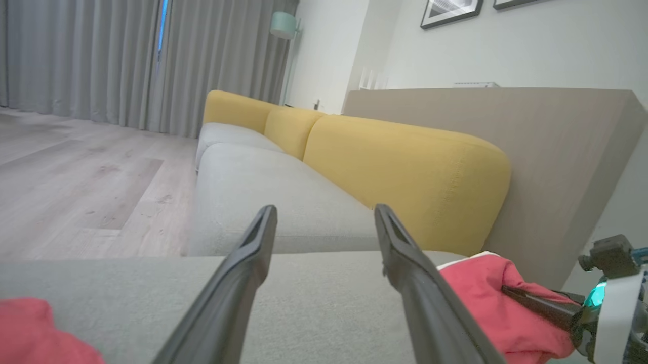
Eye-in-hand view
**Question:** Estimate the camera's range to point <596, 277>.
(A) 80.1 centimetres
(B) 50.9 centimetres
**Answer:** (A) 80.1 centimetres

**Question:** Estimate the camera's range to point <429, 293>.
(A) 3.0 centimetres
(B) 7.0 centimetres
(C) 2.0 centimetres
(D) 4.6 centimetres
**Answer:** (B) 7.0 centimetres

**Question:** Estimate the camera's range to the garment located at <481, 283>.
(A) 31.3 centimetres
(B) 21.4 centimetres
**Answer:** (A) 31.3 centimetres

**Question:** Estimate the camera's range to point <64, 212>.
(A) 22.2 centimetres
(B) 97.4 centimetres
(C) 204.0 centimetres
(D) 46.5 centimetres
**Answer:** (B) 97.4 centimetres

